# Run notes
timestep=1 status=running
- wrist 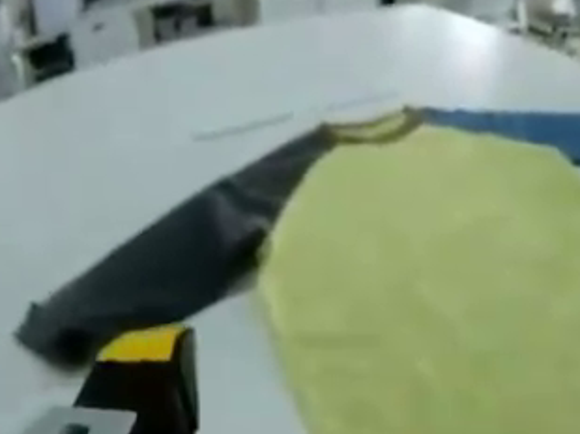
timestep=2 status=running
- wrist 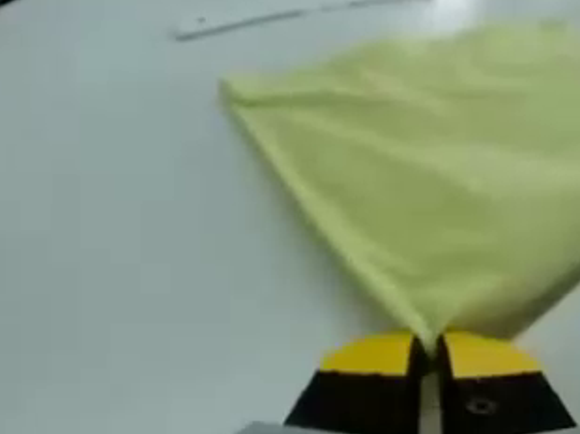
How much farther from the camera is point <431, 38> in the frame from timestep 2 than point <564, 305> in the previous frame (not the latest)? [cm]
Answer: 5 cm
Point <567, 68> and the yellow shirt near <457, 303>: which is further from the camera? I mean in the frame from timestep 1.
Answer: point <567, 68>
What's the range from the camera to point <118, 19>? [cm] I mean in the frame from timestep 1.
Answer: ~194 cm
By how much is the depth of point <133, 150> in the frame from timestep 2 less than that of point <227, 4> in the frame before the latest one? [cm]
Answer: 384 cm
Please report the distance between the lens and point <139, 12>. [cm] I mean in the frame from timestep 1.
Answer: ~213 cm
